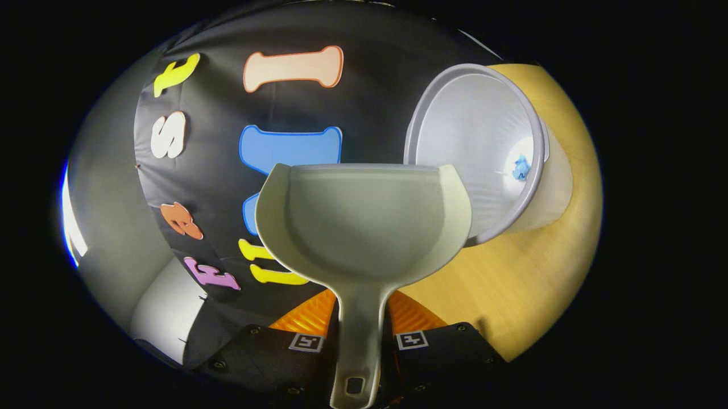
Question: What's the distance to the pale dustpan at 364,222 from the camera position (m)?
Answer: 0.162 m.

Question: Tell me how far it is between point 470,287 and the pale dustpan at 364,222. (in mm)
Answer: 383 mm.

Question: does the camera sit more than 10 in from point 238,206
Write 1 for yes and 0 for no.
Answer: 1

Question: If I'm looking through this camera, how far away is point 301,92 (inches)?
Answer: 16.9 in.

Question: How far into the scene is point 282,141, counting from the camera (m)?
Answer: 0.488 m.

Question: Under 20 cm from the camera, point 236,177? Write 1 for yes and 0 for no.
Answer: 0

